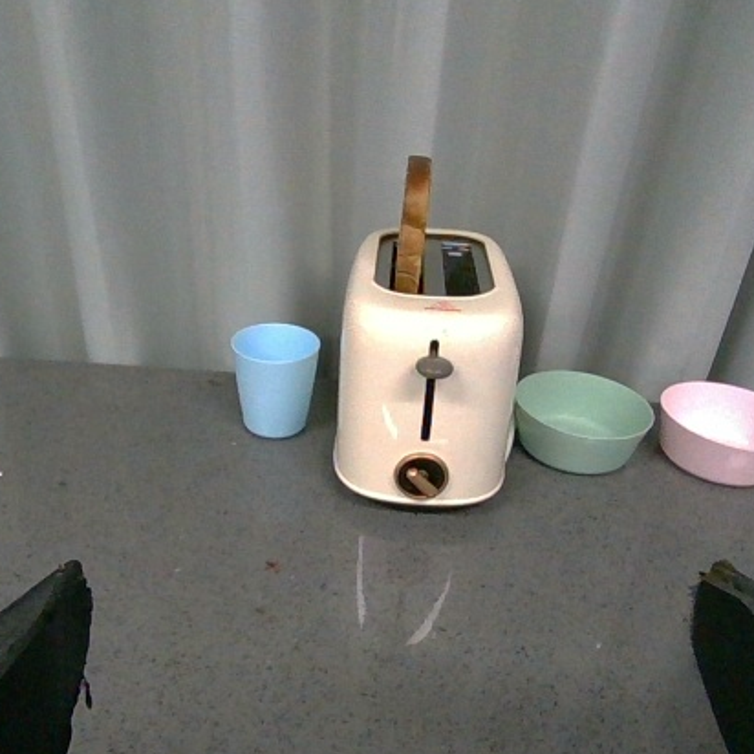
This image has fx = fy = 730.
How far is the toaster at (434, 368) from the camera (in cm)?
52.1
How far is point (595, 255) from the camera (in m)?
0.666
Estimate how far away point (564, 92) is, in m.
0.601
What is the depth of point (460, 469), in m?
0.540
